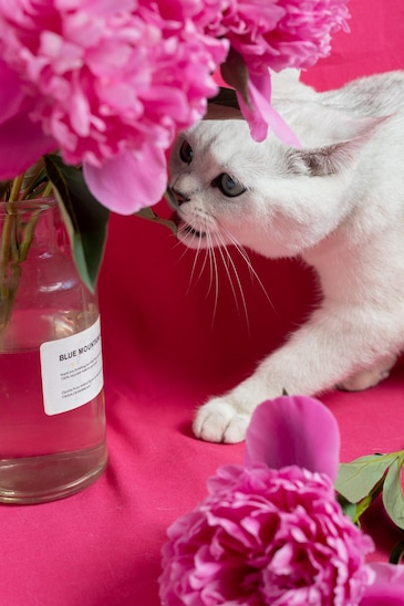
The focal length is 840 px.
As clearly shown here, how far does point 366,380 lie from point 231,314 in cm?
21

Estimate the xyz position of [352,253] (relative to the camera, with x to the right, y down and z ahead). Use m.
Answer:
(0.17, -0.06, 0.96)

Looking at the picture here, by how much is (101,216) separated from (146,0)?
13 cm

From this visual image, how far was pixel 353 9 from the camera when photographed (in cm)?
113

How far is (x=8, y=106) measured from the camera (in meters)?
0.44

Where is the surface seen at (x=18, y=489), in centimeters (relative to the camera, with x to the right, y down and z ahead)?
(-18, 18, 80)

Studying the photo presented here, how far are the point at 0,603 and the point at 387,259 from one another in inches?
21.8

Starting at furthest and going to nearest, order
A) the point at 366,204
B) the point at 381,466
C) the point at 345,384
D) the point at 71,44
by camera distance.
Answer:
the point at 345,384 > the point at 366,204 > the point at 381,466 > the point at 71,44

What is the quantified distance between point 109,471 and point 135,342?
29 cm

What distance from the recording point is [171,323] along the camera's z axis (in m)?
1.17

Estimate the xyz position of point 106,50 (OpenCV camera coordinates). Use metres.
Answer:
(-0.05, -0.12, 0.40)

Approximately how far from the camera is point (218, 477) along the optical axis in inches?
21.7

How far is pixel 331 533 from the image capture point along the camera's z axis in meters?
0.49

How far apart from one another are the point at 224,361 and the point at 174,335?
8 cm

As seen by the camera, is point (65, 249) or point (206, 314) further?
point (206, 314)

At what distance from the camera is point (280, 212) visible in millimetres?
850

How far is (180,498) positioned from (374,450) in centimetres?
23

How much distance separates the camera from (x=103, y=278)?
1167 millimetres

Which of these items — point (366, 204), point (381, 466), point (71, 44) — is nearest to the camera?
point (71, 44)

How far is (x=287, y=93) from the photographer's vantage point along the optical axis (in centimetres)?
94

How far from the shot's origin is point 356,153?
83cm

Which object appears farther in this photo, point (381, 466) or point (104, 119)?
point (381, 466)

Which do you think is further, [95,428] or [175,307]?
[175,307]
